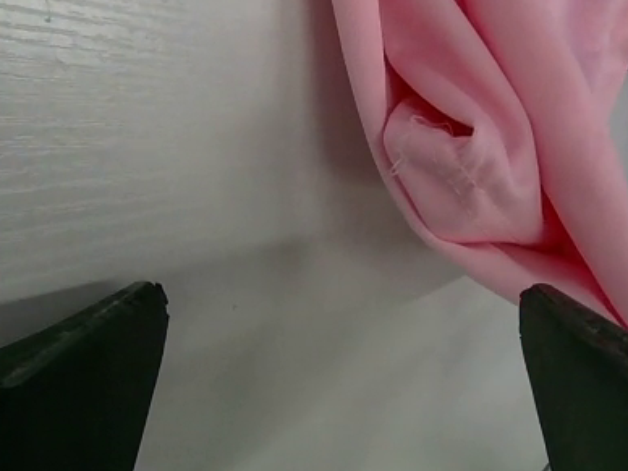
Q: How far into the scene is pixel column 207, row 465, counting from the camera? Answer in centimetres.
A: Approx. 18.4 centimetres
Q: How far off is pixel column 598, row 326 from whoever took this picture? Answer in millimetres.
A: Approx. 107 millimetres
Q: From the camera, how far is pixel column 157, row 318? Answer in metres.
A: Approx. 0.148 metres
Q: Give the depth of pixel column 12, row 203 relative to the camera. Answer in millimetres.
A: Approx. 127 millimetres
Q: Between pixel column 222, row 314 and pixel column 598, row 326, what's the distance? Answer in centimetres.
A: Approx. 10.3 centimetres
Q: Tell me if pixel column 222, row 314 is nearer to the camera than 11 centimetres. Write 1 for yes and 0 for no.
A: 0
